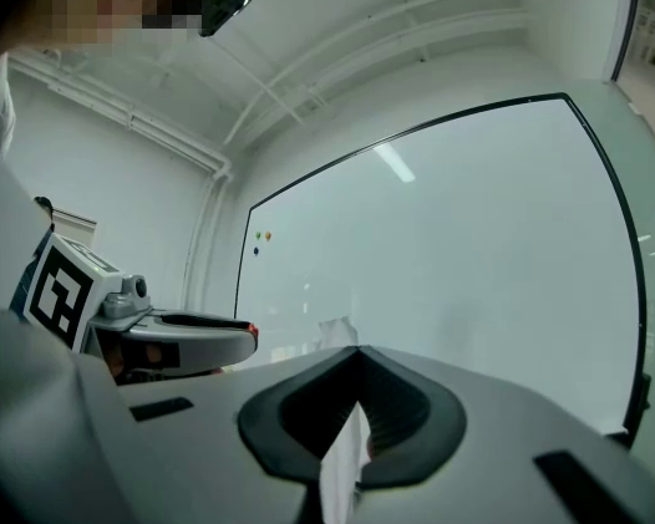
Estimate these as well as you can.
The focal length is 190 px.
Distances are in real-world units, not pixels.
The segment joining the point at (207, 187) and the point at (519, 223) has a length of 107in.
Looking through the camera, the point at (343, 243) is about 17in away.
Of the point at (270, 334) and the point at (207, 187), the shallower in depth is the point at (270, 334).
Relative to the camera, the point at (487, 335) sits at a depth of 9in.
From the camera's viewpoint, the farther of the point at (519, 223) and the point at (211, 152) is the point at (211, 152).
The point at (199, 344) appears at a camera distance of 5in.
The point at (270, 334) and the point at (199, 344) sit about 20in from each other.
